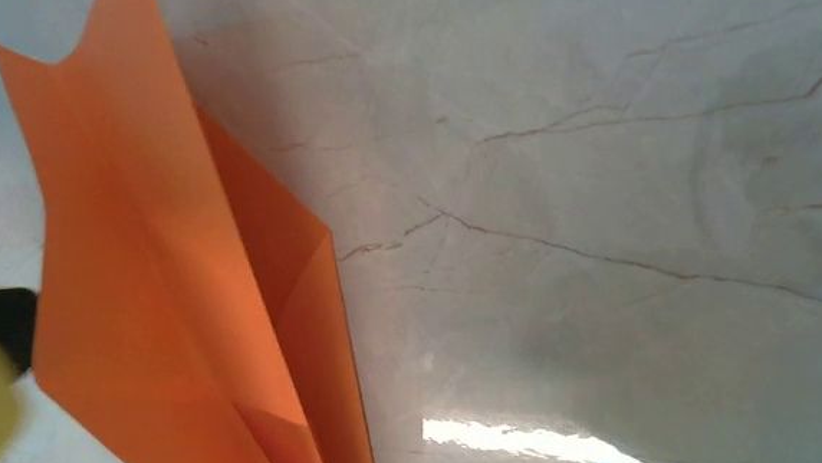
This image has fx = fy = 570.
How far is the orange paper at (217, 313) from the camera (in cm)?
14.1
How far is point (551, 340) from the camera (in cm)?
10.5
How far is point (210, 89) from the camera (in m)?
0.137
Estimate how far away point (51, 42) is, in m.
0.170
